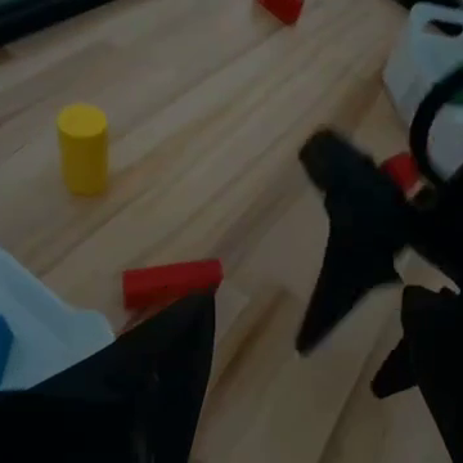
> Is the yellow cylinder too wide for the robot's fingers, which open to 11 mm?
yes
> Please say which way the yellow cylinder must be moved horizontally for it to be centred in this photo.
right
